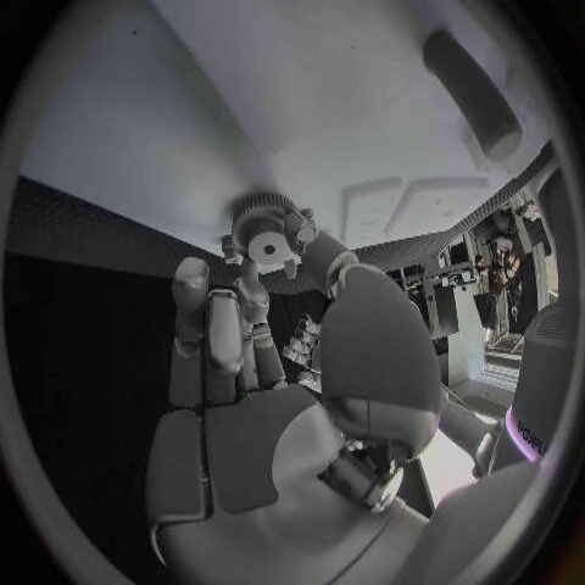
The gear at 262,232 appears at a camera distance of 0.12 m.
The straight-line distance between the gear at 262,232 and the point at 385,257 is 0.38 m.
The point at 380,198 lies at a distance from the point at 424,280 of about 1.23 m.
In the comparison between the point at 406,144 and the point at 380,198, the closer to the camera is the point at 406,144.
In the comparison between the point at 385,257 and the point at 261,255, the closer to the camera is the point at 261,255.
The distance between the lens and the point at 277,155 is 0.09 m.
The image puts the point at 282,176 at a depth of 0.10 m.
